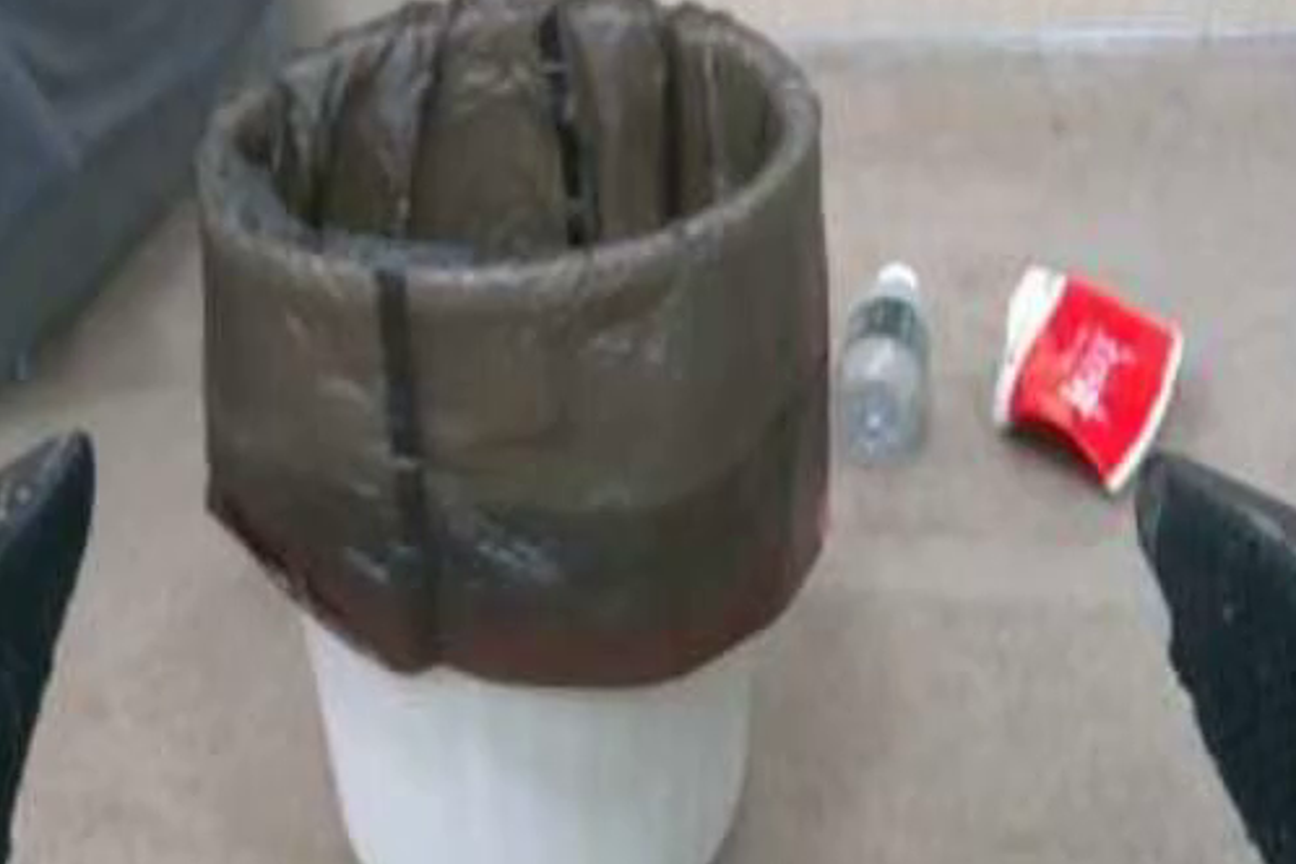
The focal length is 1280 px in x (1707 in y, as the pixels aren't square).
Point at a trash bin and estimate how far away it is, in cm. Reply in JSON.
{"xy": [521, 266], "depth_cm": 40.0}
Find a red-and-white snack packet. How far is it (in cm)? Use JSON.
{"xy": [1086, 376], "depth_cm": 78.5}
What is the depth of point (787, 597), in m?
0.473
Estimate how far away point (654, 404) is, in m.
0.416
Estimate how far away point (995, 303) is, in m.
0.945
